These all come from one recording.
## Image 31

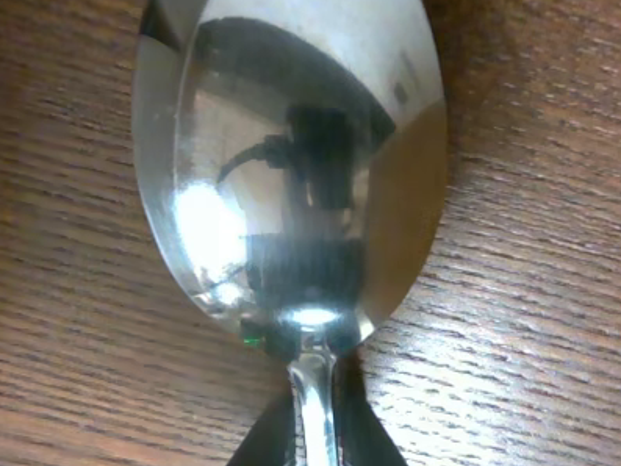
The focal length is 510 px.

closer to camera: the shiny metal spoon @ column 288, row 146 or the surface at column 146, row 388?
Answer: The shiny metal spoon @ column 288, row 146.
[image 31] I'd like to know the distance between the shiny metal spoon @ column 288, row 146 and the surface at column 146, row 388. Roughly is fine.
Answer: 6 centimeters.
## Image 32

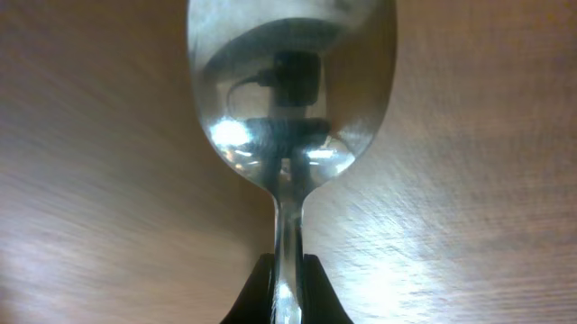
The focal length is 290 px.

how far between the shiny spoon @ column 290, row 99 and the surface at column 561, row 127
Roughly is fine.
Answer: 10 centimeters.
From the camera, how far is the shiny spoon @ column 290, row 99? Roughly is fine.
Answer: 7 centimeters.
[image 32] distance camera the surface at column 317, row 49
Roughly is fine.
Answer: 7 centimeters.
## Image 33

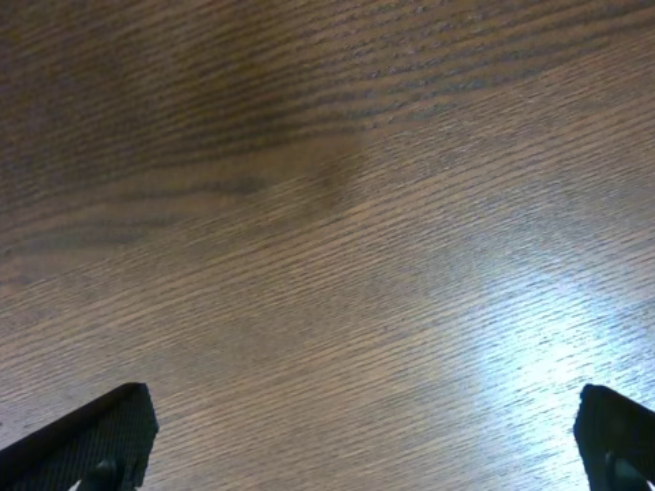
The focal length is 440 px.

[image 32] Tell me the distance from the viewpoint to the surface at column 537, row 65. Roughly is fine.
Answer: 9 centimeters.
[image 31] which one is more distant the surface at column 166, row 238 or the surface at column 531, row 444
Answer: The surface at column 531, row 444.
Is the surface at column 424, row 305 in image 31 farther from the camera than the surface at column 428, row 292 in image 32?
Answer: No.
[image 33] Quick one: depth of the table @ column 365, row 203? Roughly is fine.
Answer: 17 centimeters.
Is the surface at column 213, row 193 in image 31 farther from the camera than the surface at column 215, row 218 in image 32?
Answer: No.
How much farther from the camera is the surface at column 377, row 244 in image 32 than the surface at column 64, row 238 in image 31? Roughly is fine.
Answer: 3 centimeters.
